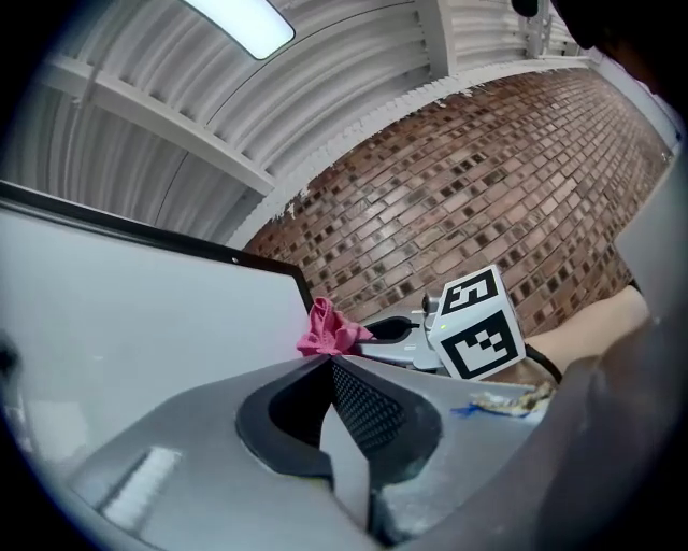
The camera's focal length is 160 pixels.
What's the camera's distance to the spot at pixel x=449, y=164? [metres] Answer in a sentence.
The z-distance from the camera to the spot at pixel x=449, y=164 is 0.54 m.
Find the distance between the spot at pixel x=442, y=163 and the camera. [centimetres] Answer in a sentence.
In camera coordinates, the spot at pixel x=442, y=163 has a depth of 56 cm.
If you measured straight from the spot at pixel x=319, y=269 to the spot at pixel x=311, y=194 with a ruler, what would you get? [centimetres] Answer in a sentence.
Going straight from the spot at pixel x=319, y=269 to the spot at pixel x=311, y=194 covers 43 cm.
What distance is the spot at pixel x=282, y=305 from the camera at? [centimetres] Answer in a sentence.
The camera is separated from the spot at pixel x=282, y=305 by 18 cm.
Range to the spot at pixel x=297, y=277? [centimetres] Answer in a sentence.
The distance between the lens and the spot at pixel x=297, y=277 is 22 cm.
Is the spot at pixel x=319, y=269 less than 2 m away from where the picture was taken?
yep
